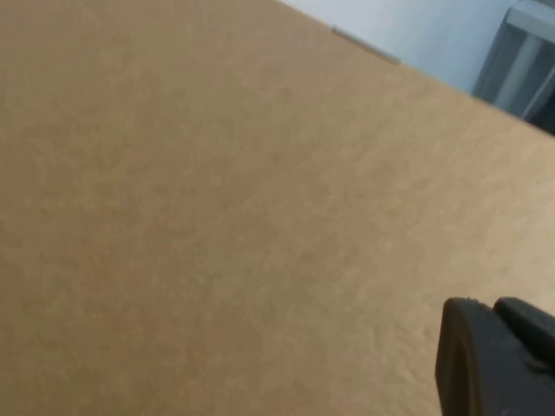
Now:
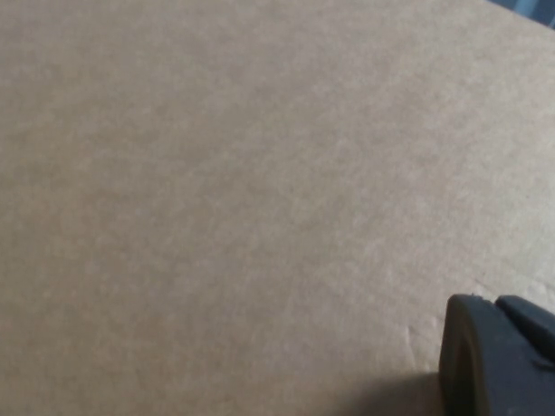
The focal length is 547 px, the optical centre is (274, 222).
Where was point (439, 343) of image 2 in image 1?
[394, 342]
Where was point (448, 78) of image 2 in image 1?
[417, 151]
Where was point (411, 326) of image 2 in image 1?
[375, 329]
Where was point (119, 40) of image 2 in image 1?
[169, 115]
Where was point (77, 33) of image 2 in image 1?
[137, 109]
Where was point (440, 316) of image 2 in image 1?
[396, 323]
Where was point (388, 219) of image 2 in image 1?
[364, 254]
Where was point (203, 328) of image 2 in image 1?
[228, 323]
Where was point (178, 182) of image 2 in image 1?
[212, 222]
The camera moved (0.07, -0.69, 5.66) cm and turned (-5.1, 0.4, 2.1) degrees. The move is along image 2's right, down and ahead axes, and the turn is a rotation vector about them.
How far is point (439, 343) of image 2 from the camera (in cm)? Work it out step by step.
Match in image 1: (394, 342)
Lens distortion: small
Without the rotation = (394, 342) rotated by (5.1, -0.4, -2.1) degrees = (392, 287)
Shift in y = 287 - 343 = -56 px
Pixels from centre = 287 - 222 = 65 px
Depth = (focal length * move down - pixels from centre * move ahead) / shift = (547 * (-0.69) - 65 * 5.66) / (-56) = (-377.43 - 367.9) / (-56) = -745.33 / (-56) = 13.3 cm
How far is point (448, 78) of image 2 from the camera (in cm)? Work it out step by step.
Match in image 1: (417, 151)
Lens distortion: small
Without the rotation = (417, 151) rotated by (5.1, -0.4, -2.1) degrees = (412, 96)
Shift in x = 412 - 448 = -36 px
Pixels from centre = 412 - 274 = 138 px
Depth = (focal length * move right - pixels from centre * move ahead) / shift = (547 * 0.07 - 138 * 5.66) / (-36) = (38.29 - 781.08) / (-36) = -742.79 / (-36) = 20.6 cm
